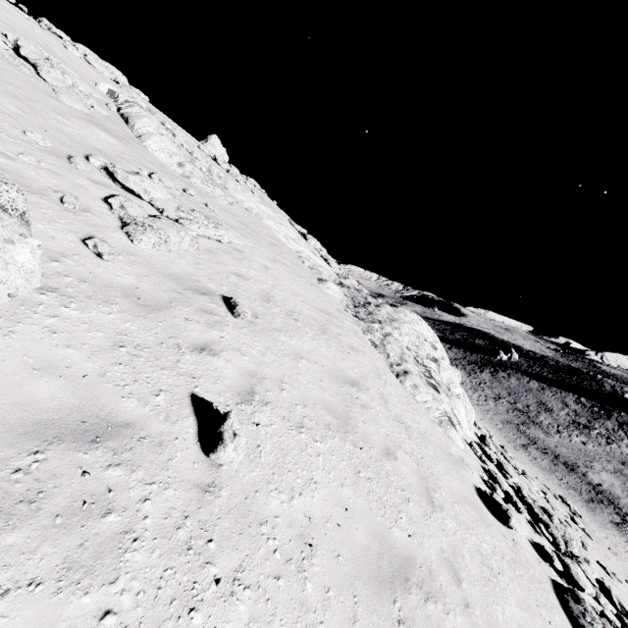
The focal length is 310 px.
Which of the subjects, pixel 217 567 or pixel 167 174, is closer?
pixel 217 567

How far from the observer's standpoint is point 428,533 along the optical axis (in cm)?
532

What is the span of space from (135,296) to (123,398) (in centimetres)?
230

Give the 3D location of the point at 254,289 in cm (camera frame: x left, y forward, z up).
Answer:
(172, 910, 70)

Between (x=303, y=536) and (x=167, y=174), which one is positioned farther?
(x=167, y=174)

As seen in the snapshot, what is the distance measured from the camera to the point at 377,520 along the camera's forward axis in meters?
4.75

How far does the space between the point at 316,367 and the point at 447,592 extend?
14.7 feet

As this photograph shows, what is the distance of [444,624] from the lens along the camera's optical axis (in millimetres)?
4004

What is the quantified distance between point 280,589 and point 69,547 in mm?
1959

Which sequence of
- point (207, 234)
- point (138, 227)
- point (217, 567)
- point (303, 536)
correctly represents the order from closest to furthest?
1. point (217, 567)
2. point (303, 536)
3. point (138, 227)
4. point (207, 234)

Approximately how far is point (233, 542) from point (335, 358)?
5761 mm

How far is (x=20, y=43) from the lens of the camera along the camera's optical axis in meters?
11.9

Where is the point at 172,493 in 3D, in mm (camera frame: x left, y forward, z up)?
(1468, 3252, -1855)

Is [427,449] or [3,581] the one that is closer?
[3,581]

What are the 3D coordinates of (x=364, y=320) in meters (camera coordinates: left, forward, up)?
(-2.31, 14.38, -0.29)

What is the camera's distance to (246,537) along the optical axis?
3.36m

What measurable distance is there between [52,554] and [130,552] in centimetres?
54

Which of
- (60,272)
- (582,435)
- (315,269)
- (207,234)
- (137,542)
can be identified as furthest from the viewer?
(582,435)

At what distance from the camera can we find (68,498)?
2.69m

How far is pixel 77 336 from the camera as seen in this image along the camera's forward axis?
407 centimetres

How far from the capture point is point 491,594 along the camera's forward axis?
5234mm

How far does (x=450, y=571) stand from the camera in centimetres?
495

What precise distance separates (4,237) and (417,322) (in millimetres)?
15640
